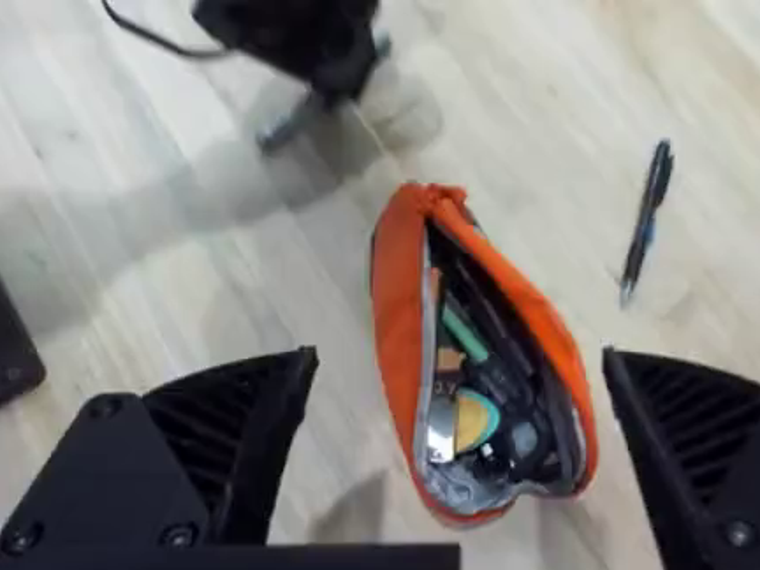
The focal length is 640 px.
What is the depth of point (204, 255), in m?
0.474
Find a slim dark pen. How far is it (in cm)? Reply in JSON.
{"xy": [662, 159], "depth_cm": 51.7}
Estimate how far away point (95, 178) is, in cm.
48.5
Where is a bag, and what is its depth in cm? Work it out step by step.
Pixel: (486, 386)
Opposite edges: (427, 185), (518, 494)
Size in pixels = sqrt((518 - 427)^2 + (494 - 185)^2) = 322 px
True size ≈ 20.3 cm
Distance from the camera = focal length * true size / size in pixels = 640 * 20.3 / 322 = 40.3 cm
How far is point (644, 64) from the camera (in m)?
0.551
